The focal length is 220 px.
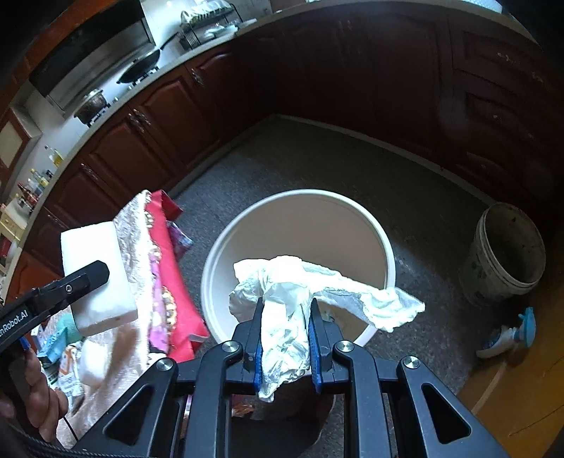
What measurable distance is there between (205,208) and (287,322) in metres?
1.20

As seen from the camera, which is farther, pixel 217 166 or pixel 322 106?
pixel 217 166

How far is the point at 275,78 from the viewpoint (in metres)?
1.05

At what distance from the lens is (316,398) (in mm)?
517

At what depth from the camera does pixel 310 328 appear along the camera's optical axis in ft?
0.30

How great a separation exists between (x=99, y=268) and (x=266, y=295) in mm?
133

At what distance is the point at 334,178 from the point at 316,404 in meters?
0.92

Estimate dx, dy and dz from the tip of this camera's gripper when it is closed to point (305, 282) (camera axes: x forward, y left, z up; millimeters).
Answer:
(-12, -10, 20)

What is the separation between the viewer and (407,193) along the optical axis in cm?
80.1

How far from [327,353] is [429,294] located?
2.299ft

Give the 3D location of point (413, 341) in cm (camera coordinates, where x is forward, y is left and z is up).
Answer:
(54.3, -39.5, -27.8)

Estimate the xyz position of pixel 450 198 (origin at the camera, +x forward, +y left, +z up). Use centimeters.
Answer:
(71.0, -70.7, 22.2)

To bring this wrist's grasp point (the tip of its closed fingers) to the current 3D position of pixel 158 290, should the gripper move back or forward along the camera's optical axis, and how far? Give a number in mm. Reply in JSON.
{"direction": "forward", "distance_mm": 93}

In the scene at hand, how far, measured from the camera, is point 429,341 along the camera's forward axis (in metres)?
0.52

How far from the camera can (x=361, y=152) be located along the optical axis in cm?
100.2

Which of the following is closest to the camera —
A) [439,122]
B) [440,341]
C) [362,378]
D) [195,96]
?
[362,378]

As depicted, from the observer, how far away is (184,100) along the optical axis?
98.7cm

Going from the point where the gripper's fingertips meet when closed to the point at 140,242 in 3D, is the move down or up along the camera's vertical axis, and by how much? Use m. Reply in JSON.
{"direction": "up", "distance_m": 0.049}

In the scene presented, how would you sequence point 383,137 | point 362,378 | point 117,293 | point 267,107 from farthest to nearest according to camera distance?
point 267,107 → point 383,137 → point 117,293 → point 362,378

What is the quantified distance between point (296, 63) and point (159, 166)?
1.02 metres

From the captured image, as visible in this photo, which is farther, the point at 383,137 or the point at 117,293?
the point at 383,137

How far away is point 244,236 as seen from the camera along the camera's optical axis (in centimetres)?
36.7

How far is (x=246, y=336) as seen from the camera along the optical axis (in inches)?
3.46

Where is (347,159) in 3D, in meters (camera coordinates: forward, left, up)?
(1.009, -0.323, 0.466)

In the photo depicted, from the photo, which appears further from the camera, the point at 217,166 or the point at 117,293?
the point at 217,166

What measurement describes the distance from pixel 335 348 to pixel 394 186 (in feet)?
3.10

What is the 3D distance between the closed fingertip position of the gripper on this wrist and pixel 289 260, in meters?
0.03
